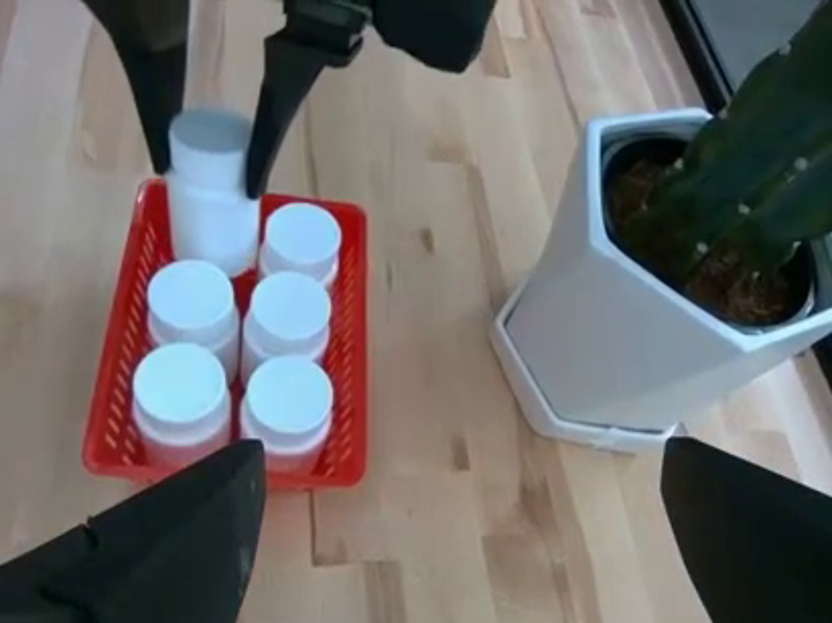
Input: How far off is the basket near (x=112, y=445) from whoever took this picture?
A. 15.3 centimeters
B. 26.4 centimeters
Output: B.
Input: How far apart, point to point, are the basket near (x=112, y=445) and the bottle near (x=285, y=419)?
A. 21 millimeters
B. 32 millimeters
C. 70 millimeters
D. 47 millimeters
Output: C.
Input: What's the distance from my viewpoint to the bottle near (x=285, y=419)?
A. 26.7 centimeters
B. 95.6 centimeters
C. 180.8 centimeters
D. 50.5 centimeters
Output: A.
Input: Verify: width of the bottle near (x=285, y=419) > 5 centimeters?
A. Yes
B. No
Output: B.
